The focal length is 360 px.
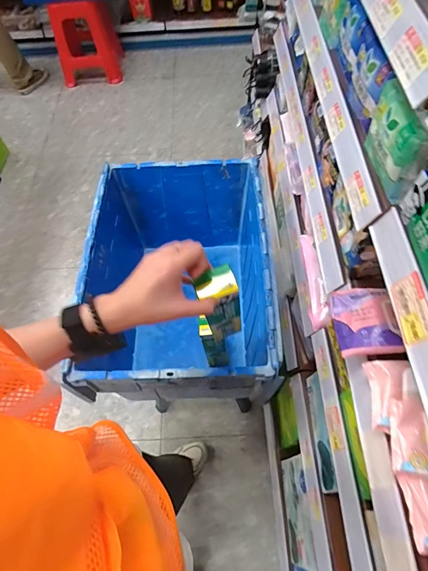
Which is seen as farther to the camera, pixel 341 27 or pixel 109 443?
pixel 341 27

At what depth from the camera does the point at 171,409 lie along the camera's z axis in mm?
1377

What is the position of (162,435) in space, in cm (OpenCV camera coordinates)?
(-18.8, 54.5, 131.7)

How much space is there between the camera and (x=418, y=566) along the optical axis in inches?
15.22

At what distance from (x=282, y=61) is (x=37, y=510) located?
3.424ft

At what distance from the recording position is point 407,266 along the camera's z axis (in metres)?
0.387

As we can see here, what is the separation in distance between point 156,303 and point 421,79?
342 millimetres

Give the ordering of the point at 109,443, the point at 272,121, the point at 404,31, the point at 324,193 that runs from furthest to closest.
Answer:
the point at 272,121
the point at 324,193
the point at 109,443
the point at 404,31

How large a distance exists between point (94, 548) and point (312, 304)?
0.573 m

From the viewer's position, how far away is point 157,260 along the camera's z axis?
449 mm

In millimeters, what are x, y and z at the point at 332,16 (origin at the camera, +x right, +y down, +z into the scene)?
(198, -450, 608)

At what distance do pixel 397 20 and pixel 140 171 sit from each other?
0.703 meters

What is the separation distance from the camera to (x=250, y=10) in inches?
61.14

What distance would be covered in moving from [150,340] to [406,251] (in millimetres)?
787

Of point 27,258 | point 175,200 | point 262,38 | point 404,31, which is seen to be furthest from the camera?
point 27,258

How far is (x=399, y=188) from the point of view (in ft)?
1.417

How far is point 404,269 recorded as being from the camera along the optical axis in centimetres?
38.9

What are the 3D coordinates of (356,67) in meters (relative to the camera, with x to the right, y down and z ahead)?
(0.201, -0.307, 0.511)

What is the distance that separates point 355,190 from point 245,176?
509mm

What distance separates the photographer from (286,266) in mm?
1015

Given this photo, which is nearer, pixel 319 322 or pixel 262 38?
pixel 319 322

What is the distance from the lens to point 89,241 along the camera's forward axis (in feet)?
2.700

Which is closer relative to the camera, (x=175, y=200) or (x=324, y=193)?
(x=324, y=193)
